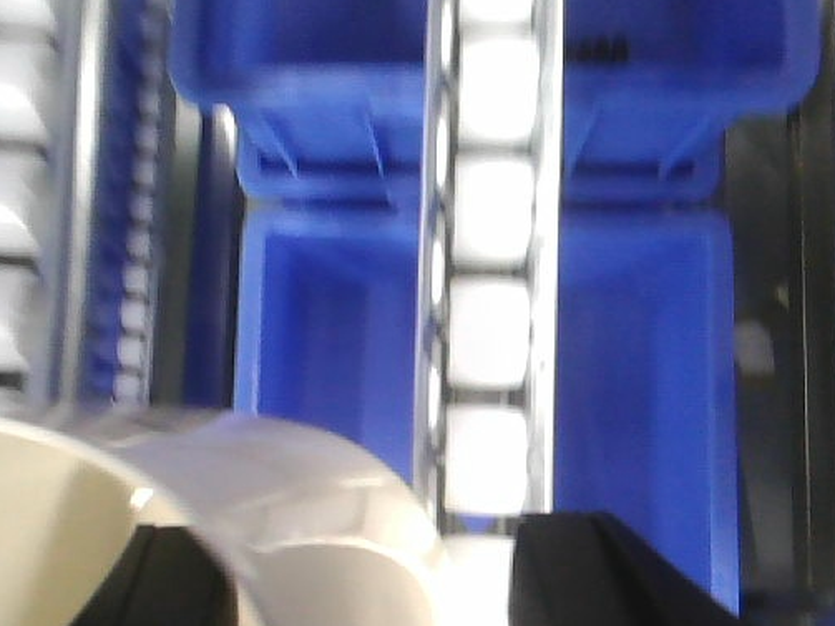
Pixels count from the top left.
Set the gripper width for the white foam block seen at (x=488, y=306): how wide is it?
A: 0.2 centimeters B: 1.0 centimeters C: 2.2 centimeters D: 0.5 centimeters
C
Before I go further, how long is the white foam block seen at (x=488, y=306)?
A: 2.0 centimeters B: 1.3 centimeters C: 3.1 centimeters D: 0.8 centimeters
C
What's the distance from my viewpoint to the white foam block seen at (x=488, y=306)?
A: 16.0 centimeters B: 23.2 centimeters
B
